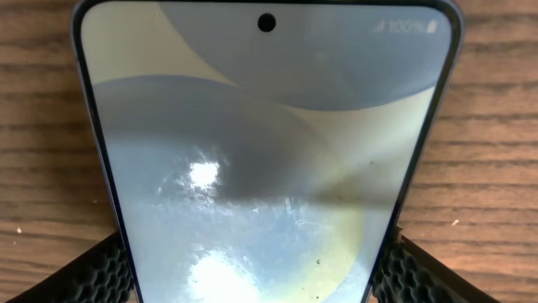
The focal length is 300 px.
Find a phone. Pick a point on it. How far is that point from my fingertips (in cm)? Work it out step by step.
Where the fingertips would meet: at (239, 247), depth ≈ 9.5 cm
Phone: at (262, 92), depth ≈ 6.5 cm
Ahead = object depth − fingertip depth = 6.5 − 9.5 = -3.0 cm
Right of the fingertips ≈ 0.5 cm
Down from the fingertips ≈ -4.4 cm
Distance = √(ahead² + right² + down²) = √((-3.0)² + 0.5² + (-4.4)²) = 5.3 cm
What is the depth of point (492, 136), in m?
0.08
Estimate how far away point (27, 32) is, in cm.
6.5
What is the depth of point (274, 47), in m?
0.06
